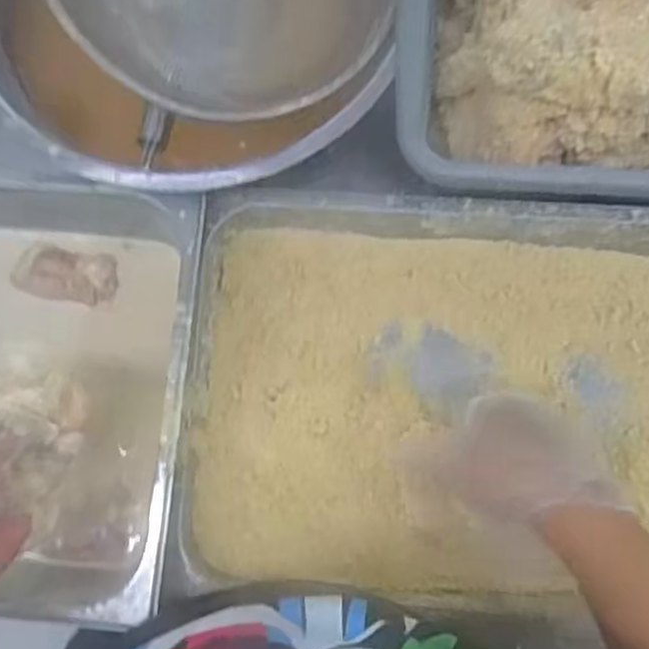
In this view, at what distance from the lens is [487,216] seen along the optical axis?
22.83 inches

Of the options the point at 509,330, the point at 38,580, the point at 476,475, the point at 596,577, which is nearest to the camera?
the point at 596,577

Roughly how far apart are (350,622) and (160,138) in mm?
402

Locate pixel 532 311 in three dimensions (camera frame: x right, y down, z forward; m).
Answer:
(0.176, -0.011, 0.615)

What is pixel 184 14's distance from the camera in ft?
2.033

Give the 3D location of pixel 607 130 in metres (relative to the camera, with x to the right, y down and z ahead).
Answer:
(0.201, -0.138, 0.518)

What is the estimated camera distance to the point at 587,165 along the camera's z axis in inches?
21.40

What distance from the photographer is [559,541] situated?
1.439 feet

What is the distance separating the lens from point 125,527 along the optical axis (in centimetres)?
58.7

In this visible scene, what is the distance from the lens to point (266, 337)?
607mm

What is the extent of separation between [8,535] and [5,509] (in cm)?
1.8

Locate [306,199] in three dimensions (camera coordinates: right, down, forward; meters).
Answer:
(-0.016, -0.103, 0.592)

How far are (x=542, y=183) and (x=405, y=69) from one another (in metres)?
0.133

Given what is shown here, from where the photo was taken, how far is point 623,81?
1.620ft

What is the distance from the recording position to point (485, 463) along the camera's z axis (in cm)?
49.2

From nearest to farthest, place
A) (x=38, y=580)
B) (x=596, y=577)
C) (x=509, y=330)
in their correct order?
(x=596, y=577) → (x=38, y=580) → (x=509, y=330)

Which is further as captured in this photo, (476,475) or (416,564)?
(416,564)

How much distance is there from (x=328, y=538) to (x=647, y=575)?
0.237m

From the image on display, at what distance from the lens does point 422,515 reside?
0.574 m

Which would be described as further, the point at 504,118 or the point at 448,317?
the point at 448,317

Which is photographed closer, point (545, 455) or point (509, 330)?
point (545, 455)

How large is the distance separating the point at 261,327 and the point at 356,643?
0.298m

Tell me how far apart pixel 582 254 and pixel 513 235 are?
0.070 metres
